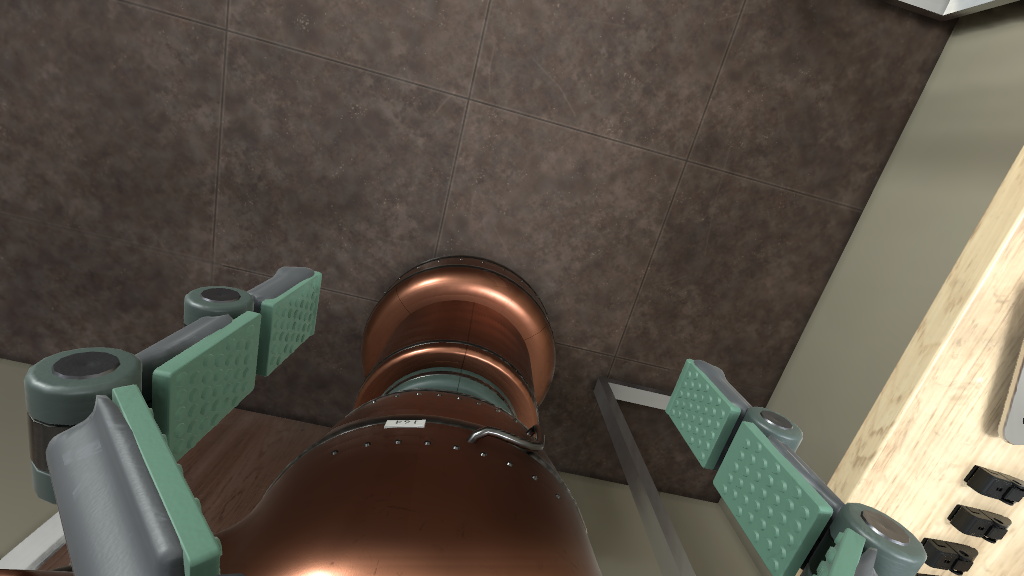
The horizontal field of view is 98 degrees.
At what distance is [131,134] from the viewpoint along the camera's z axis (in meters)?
1.148

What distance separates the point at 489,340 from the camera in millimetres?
926

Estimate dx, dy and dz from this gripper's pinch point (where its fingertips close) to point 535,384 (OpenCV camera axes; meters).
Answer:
(0.065, 0.232, 1.005)

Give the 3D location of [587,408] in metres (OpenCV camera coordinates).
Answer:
(0.242, 0.386, 1.431)

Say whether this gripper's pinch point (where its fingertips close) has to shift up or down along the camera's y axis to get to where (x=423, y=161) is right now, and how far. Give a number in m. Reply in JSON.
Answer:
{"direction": "up", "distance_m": 0.357}

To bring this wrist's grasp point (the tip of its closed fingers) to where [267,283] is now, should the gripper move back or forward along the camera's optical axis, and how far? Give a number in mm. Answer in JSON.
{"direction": "back", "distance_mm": 30}

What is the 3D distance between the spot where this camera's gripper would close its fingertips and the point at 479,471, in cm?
30.5

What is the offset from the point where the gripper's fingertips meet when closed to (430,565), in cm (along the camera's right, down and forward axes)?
(-5.4, 17.3, 14.5)

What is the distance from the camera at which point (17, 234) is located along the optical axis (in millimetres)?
1219

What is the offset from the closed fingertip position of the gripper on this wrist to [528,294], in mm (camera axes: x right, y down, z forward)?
(46, -5, 986)

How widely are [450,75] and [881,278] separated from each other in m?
1.217

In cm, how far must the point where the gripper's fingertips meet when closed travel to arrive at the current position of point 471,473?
29.8

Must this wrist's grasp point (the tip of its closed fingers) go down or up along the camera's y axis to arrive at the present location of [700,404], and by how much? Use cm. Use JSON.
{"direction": "down", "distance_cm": 1.9}

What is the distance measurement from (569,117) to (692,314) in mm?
677

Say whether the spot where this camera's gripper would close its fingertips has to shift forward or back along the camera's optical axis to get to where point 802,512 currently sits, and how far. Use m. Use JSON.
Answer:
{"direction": "back", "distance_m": 0.063}

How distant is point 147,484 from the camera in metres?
0.065

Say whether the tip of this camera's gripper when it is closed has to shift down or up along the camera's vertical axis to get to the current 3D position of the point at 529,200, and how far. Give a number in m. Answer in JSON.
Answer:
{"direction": "up", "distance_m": 0.261}

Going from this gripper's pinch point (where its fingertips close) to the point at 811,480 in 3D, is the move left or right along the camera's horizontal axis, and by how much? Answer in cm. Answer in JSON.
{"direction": "right", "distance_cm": 7.9}

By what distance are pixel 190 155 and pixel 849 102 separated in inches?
67.92

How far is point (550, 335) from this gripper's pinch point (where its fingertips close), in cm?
100.9
